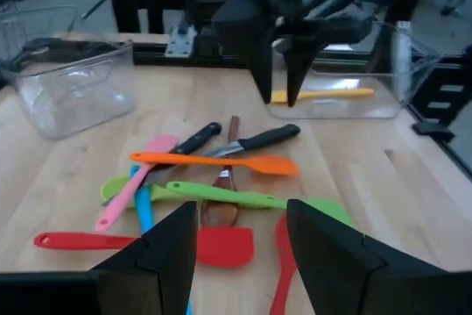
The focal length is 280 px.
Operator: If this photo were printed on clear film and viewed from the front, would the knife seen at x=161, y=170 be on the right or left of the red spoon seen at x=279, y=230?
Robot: left
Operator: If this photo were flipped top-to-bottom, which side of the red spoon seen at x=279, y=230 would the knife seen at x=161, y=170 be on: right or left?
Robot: left
